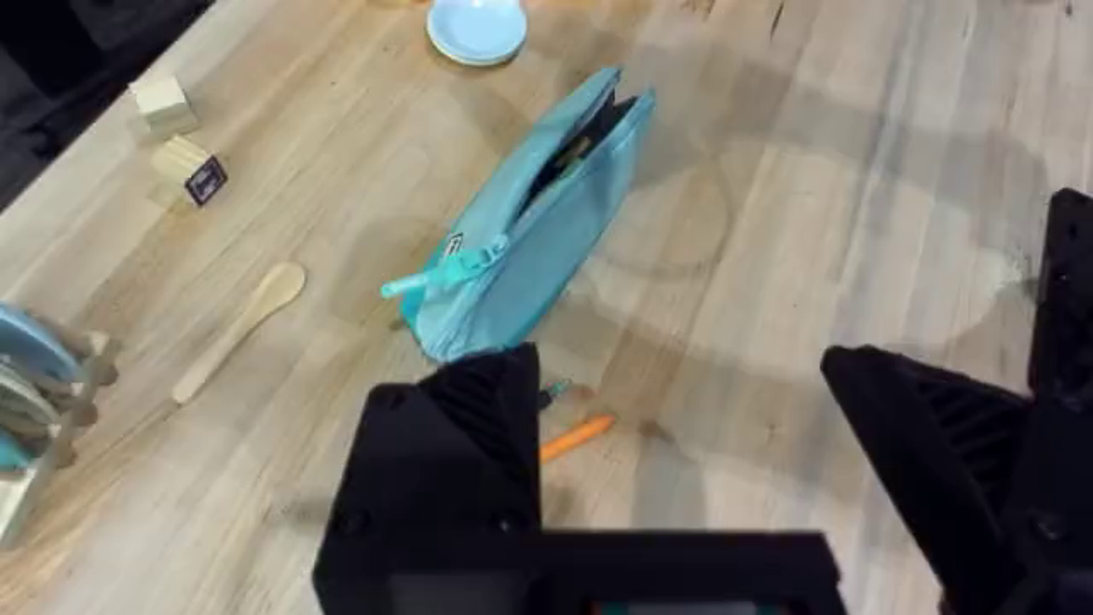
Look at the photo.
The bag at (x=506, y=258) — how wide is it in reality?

3.2 in

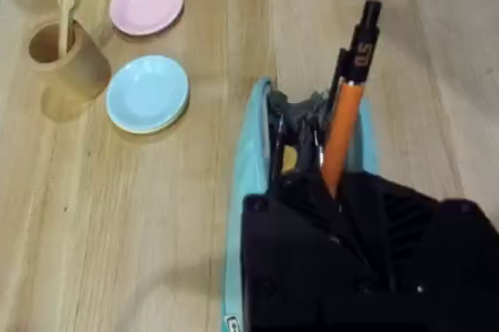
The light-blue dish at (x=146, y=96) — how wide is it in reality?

3.0 in

